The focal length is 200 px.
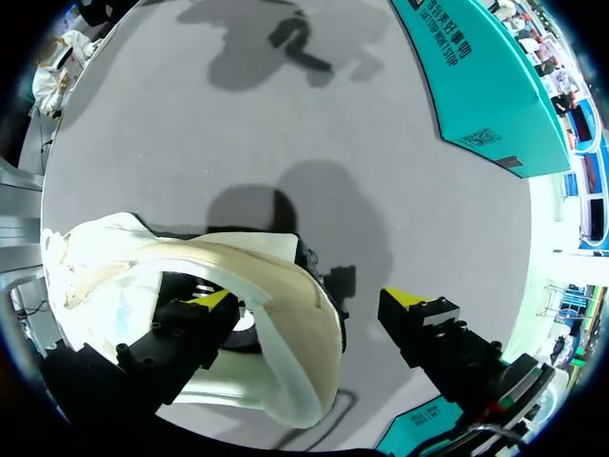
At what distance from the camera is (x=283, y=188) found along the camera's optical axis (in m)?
0.16

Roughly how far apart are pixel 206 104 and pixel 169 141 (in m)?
0.05

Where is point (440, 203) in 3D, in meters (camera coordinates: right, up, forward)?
(0.143, 0.017, 0.182)

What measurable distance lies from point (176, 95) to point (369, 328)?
0.992ft

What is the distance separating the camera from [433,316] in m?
0.06

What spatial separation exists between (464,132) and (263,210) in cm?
22.3

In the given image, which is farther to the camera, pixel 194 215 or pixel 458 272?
pixel 458 272

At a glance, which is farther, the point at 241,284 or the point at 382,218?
the point at 382,218

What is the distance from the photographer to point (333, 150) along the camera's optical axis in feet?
0.54

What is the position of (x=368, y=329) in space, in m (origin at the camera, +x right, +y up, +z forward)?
(0.060, -0.106, 0.167)

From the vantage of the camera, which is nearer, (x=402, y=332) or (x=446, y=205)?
(x=402, y=332)

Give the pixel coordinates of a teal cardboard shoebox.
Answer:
(485, 86)

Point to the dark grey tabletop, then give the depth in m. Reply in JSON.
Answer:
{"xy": [191, 125], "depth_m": 0.148}

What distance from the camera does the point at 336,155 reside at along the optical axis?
166mm

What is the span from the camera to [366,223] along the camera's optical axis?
0.553 feet

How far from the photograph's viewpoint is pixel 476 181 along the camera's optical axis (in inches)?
7.65

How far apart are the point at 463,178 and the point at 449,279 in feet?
0.41

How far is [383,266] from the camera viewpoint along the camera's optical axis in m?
0.17

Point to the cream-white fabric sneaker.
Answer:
(134,258)

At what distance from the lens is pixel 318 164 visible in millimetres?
164
